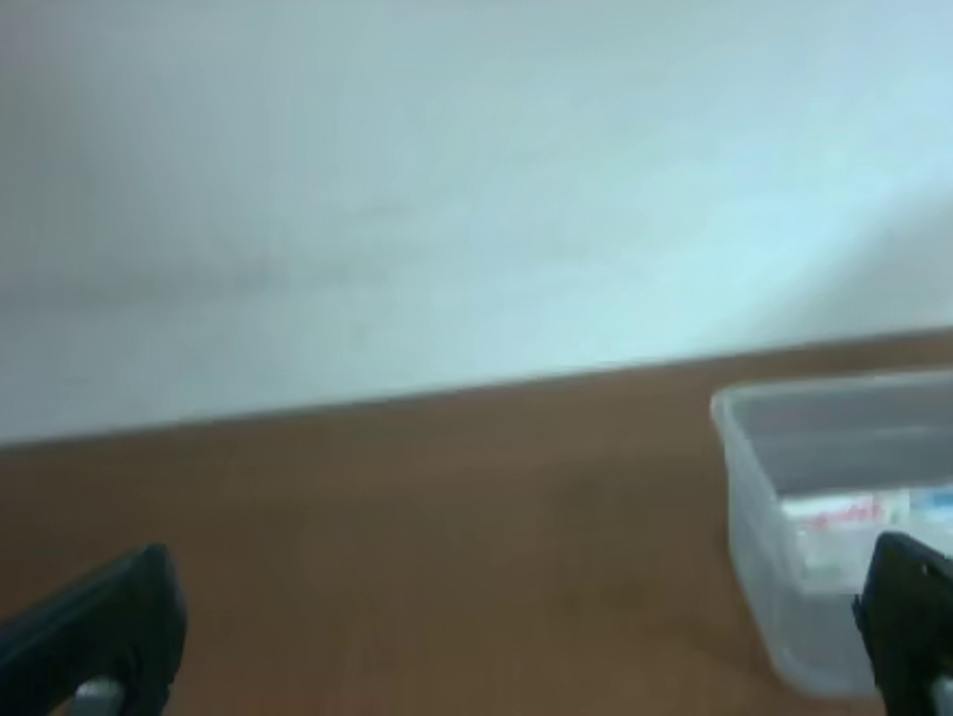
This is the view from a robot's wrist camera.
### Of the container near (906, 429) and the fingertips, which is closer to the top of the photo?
the container near (906, 429)

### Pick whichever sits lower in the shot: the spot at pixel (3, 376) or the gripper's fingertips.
the gripper's fingertips

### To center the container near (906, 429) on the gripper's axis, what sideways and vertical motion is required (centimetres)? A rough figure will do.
21 centimetres right and 16 centimetres down

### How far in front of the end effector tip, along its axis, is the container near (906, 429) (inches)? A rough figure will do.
10 inches

